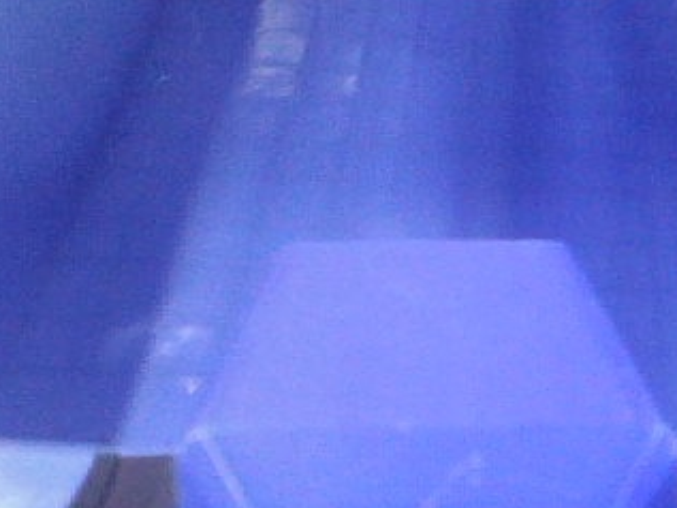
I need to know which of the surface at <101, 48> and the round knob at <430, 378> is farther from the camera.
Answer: surface at <101, 48>
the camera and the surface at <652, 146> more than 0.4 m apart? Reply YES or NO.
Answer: YES
